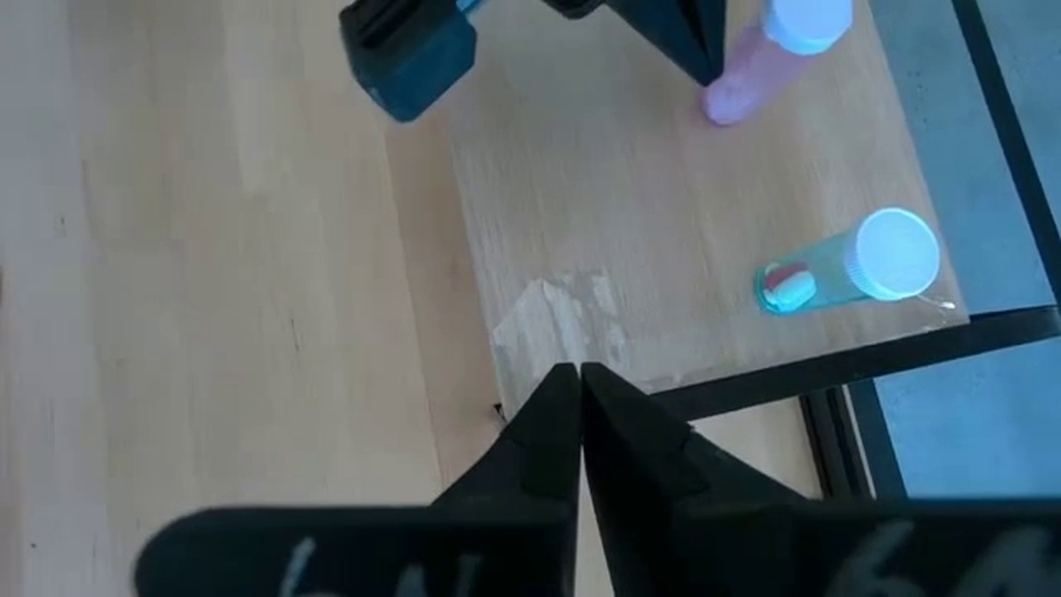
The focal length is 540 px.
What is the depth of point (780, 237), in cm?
22.0
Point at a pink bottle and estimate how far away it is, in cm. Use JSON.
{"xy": [798, 27], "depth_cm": 16.9}
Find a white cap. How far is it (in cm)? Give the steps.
Position in the image: (892, 246)
Edge pixels: (859, 289), (925, 224)
Span in pixels = sqrt((925 - 859)**2 + (289 - 224)**2) = 93 px
Physical span ~ 2.9 cm
Depth = focal length * physical span / span in pixels = 540 * 2.9 / 93 = 16.8 cm
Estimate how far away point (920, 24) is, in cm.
141.1
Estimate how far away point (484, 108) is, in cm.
21.6
